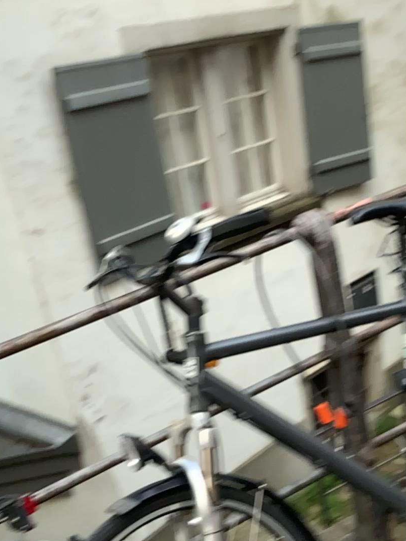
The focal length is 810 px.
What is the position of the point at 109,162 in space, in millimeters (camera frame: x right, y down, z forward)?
(-527, -610, 4668)

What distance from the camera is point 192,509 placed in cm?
156

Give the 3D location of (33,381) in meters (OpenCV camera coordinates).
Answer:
(-0.96, 0.63, 4.65)

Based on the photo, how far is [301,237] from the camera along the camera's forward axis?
6.05ft

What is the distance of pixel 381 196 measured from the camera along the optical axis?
75.4 inches

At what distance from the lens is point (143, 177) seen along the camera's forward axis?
485 cm

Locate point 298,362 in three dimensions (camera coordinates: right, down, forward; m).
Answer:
(0.21, 0.21, 1.79)

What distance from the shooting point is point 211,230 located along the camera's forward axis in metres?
1.46

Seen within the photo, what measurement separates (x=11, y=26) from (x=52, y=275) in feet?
4.25

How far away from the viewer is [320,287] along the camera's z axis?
1.87 m

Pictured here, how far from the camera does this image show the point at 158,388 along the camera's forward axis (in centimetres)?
465

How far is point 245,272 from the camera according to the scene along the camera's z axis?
1.84 meters

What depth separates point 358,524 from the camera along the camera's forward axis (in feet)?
6.78

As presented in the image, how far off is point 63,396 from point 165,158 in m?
1.54
